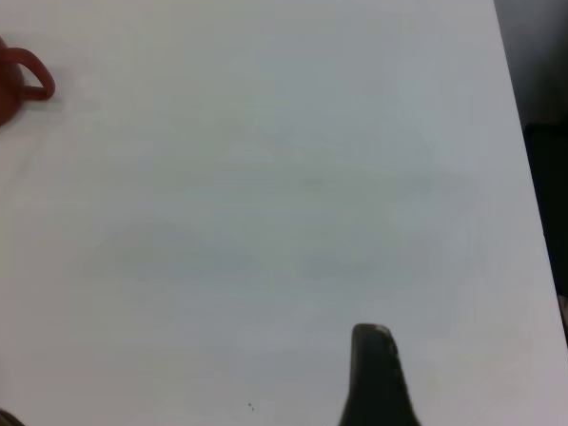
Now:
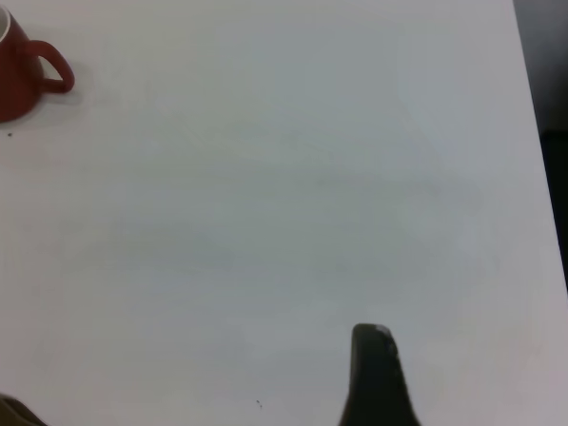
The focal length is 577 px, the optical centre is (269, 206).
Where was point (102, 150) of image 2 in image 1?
[85, 157]
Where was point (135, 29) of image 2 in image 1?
[116, 33]
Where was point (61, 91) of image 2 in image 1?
[42, 98]
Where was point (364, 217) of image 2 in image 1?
[352, 217]
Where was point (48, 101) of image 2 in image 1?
[28, 108]
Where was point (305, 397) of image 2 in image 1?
[298, 401]
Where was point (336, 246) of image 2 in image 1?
[324, 248]
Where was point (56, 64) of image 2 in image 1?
[36, 71]
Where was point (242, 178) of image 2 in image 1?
[228, 181]
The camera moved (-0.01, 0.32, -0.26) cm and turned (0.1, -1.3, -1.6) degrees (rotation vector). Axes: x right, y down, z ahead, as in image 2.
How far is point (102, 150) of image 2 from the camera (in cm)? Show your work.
Match in image 1: (85, 157)
Lens distortion: small
Without the rotation = (85, 157) rotated by (-0.1, 1.3, 1.6) degrees = (101, 153)
Parallax in y = 153 - 150 = 3 px, too small to triangulate
Estimated depth: about 56.7 cm
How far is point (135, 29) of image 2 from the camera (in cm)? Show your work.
Match in image 1: (116, 33)
Lens distortion: small
Without the rotation = (116, 33) rotated by (-0.1, 1.3, 1.6) degrees = (135, 31)
Parallax in y = 31 - 29 = 2 px, too small to triangulate
Estimated depth: about 64.5 cm
